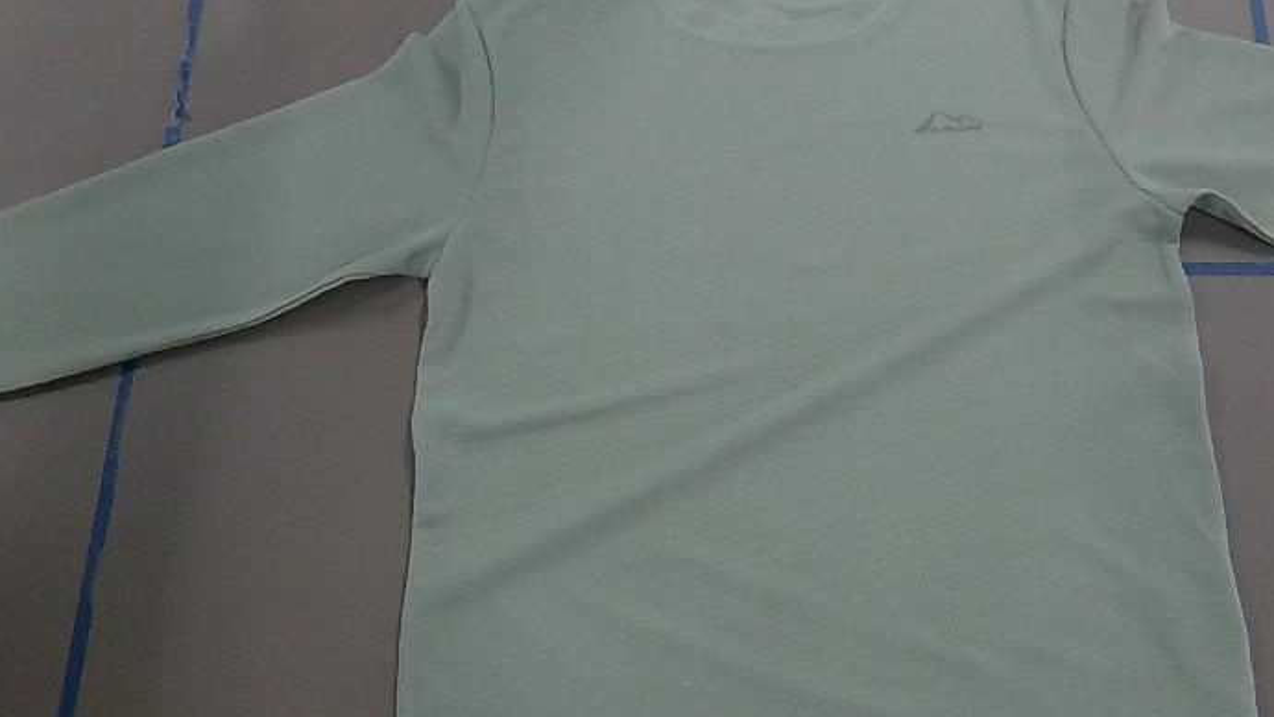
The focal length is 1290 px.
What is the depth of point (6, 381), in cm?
85.7
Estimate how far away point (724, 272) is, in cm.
89.5
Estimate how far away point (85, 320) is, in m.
0.875
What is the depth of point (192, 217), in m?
0.902
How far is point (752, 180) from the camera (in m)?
0.920
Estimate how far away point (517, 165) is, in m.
0.921
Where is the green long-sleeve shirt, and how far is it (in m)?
(813, 457), 0.852 m
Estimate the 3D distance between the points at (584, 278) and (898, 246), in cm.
21.9
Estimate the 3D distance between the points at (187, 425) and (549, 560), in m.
0.262
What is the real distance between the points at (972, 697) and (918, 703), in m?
0.034
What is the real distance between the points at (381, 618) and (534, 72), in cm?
41.3
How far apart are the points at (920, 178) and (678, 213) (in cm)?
17.5
